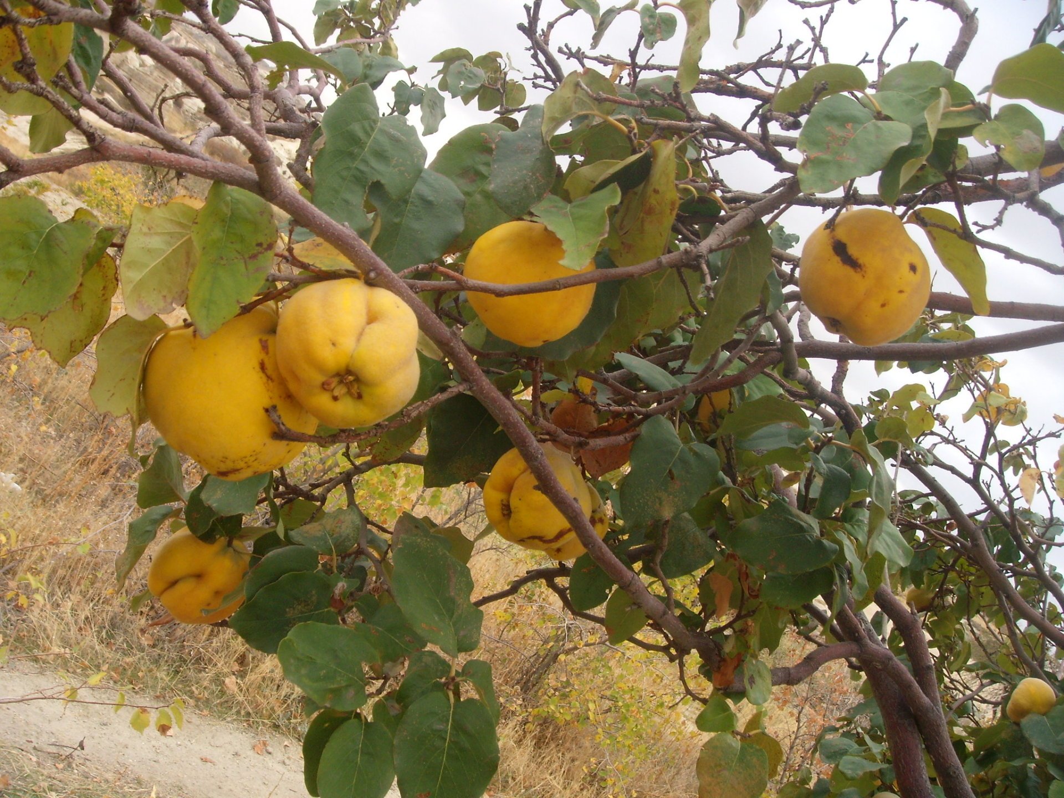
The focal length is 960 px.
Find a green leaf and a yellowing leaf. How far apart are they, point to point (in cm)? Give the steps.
Green leaf: at (229, 254), depth ≈ 48.7 cm
Yellowing leaf: at (956, 253), depth ≈ 66.0 cm
Gap across the image ≈ 44.6 cm
Depth gap = 66.0 − 48.7 = 17.3 cm
Distance = √(gap across the image² + depth gap²) = √(44.6² + 17.3²) = 47.8 cm
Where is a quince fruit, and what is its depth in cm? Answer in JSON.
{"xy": [224, 396], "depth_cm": 50.0}
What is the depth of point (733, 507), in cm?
84.7
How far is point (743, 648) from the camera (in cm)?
87.3
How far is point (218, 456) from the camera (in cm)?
51.2
